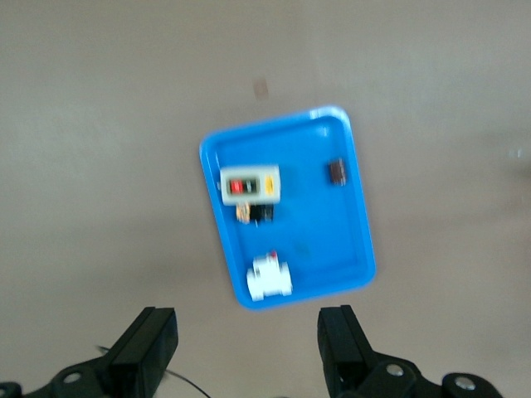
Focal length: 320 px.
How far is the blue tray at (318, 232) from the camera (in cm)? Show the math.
Physical span ~ 32.6 cm
Edge pixels: (270, 120), (311, 296)
Span in pixels = sqrt((311 - 270)**2 + (296 - 120)**2) = 181 px
Depth = focal length * physical span / span in pixels = 320 * 32.6 / 181 = 57.6 cm
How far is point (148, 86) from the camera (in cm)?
56.0
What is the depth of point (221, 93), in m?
0.56
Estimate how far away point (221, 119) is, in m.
0.57
